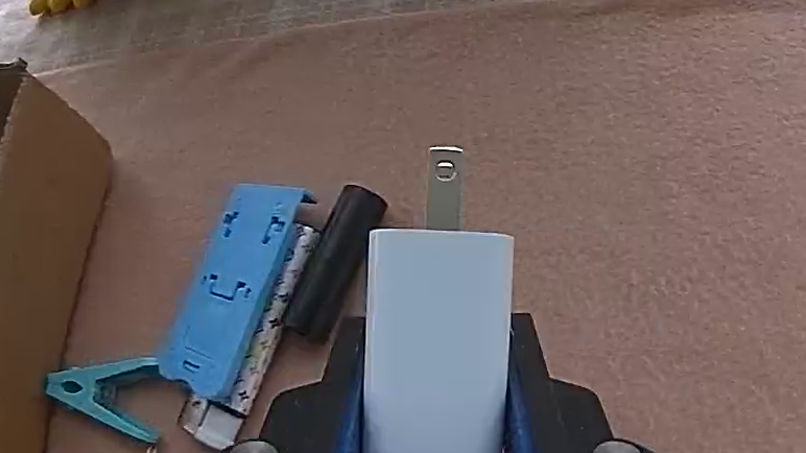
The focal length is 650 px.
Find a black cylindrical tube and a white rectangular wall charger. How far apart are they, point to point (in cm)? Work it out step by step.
Black cylindrical tube: pixel (332, 275), depth: about 19.9 cm
White rectangular wall charger: pixel (439, 368), depth: about 9.6 cm
Offset in the image plane: about 3.3 cm
Depth offset = 19.9 - 9.6 = 10.3 cm
Total distance = sqrt(offset in the image plane^2 + depth offset^2) = sqrt(3.3^2 + 10.3^2) = 10.8 cm
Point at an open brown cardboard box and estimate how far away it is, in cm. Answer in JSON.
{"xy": [14, 269], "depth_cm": 19.4}
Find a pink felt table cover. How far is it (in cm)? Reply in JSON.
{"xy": [797, 238], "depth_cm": 18.2}
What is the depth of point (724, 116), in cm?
20.9
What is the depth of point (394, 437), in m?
0.09
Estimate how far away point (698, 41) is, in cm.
22.5
